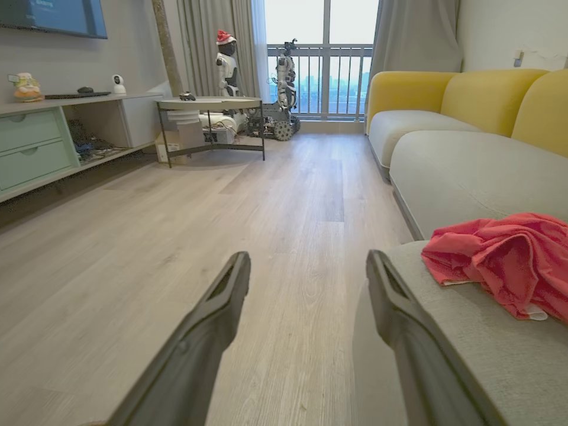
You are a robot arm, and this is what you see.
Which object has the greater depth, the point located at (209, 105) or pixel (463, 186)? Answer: the point located at (209, 105)
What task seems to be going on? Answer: Possibly picking up the red cloth from the sofa
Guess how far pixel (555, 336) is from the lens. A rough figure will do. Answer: 27 cm
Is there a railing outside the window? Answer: Yes, a railing with vertical bars is visible through the glass.
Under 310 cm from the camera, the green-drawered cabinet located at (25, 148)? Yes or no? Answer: yes
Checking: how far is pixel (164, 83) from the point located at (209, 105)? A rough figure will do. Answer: 118 cm
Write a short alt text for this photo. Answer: A gripper's view of a living room with a yellow and grey sofa, a wood-look floor and robots by the window.
